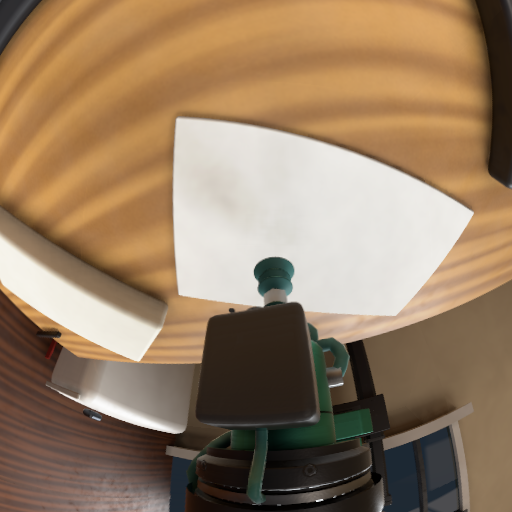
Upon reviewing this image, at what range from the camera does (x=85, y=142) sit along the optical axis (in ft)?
0.359

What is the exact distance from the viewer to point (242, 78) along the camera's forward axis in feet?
0.309

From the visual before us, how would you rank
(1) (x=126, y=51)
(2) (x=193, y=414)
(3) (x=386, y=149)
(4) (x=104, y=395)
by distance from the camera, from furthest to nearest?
(2) (x=193, y=414) > (4) (x=104, y=395) > (3) (x=386, y=149) > (1) (x=126, y=51)

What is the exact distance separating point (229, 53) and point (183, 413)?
107.8cm

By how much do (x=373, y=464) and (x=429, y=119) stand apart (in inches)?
42.81

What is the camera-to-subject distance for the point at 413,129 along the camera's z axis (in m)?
0.104

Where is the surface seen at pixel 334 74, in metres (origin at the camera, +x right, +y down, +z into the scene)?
(0.044, -0.102, 0.090)

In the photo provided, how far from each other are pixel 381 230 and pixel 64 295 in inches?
11.98

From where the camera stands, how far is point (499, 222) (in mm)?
142

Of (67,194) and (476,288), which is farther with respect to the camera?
(476,288)

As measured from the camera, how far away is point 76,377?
0.434m

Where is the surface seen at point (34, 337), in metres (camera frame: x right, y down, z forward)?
(-0.816, 0.300, 0.485)

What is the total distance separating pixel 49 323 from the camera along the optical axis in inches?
11.82

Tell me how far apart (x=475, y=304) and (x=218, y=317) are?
1.929 meters

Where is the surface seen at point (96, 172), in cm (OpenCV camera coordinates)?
(-11.7, -6.1, 12.6)

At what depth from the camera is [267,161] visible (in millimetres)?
124

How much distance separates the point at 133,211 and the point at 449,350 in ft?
5.485

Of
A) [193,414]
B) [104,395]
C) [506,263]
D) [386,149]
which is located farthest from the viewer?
[193,414]

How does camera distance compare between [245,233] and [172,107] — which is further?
[245,233]

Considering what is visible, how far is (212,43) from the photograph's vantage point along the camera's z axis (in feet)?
0.259

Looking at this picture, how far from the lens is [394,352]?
1.116 metres

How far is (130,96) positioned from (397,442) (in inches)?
52.33
